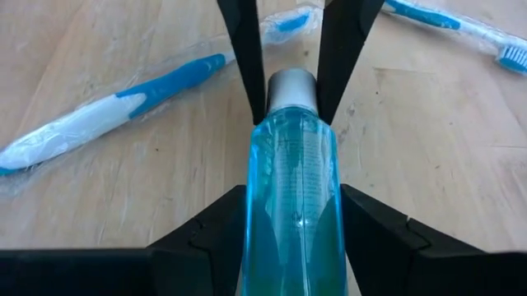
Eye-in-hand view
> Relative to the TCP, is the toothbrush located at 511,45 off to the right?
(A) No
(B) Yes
(B)
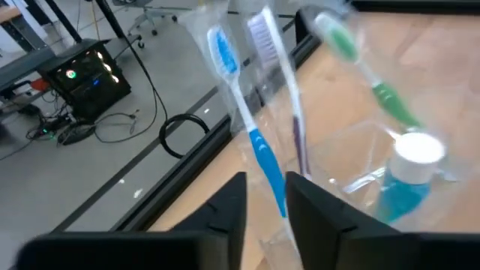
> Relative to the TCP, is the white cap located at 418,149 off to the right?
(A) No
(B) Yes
(B)
